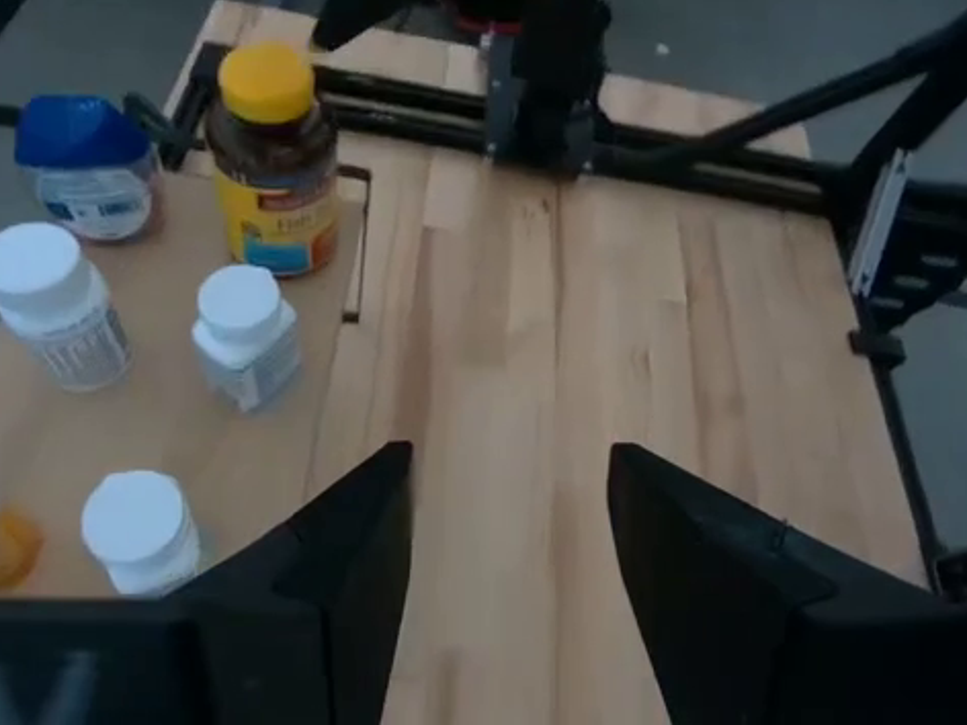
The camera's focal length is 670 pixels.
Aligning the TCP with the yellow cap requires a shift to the left.
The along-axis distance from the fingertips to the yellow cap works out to 26.8 cm.
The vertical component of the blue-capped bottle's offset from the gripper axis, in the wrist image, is 3.7 cm up.
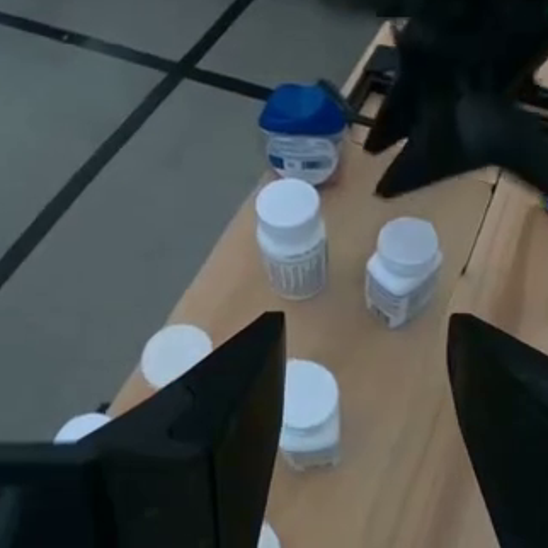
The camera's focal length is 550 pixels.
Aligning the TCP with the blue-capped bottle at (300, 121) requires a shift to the left.
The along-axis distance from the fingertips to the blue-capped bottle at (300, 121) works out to 33.7 cm.
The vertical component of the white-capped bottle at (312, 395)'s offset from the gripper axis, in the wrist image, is 12.4 cm down.
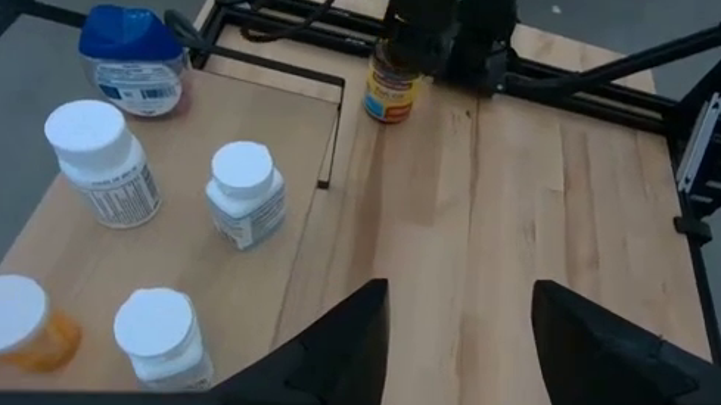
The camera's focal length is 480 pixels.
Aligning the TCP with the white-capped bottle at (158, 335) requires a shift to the left.
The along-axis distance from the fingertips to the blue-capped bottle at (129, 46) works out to 27.6 cm.
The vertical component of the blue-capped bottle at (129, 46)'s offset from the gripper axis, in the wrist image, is 5.9 cm up.
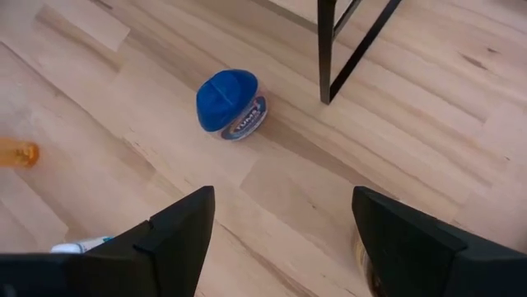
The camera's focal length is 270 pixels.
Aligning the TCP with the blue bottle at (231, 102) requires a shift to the left.
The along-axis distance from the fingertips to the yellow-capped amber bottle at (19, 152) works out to 24.9 cm.
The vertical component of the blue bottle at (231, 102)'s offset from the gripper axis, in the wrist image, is 1.0 cm up.
